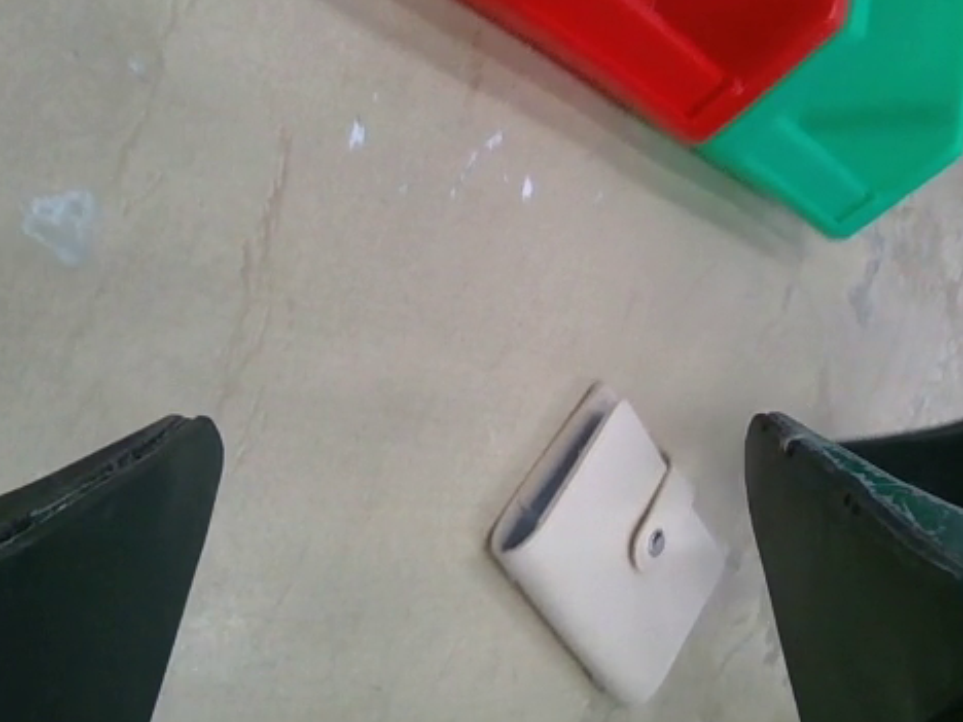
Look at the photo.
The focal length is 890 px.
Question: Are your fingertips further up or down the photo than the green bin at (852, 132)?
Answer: Down.

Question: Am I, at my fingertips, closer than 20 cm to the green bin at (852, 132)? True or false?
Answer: False.

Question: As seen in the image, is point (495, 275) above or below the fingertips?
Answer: Above.

